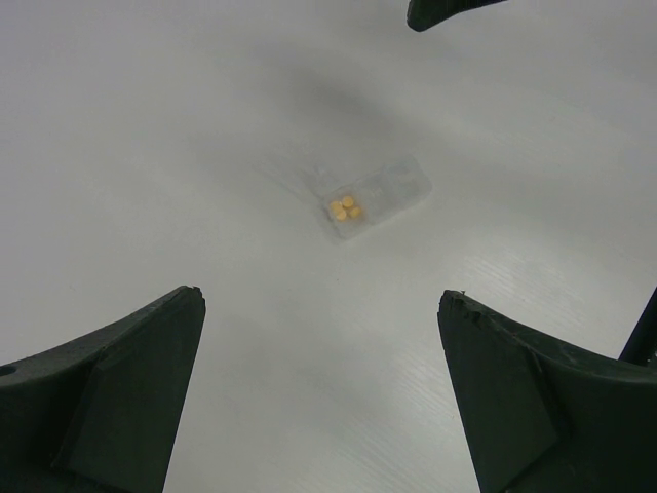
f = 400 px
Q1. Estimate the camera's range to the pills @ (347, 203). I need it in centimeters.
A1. It's roughly 35.4 cm from the lens.

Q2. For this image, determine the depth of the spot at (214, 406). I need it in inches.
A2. The spot at (214, 406) sits about 12.5 in away.

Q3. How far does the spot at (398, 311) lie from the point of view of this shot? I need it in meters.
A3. Looks like 0.329 m.

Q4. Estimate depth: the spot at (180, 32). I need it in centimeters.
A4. Somewhere near 40.9 cm.

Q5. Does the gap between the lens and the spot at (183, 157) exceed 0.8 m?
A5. No.

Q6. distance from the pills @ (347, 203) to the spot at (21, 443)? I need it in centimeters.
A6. 30.7 cm or so.

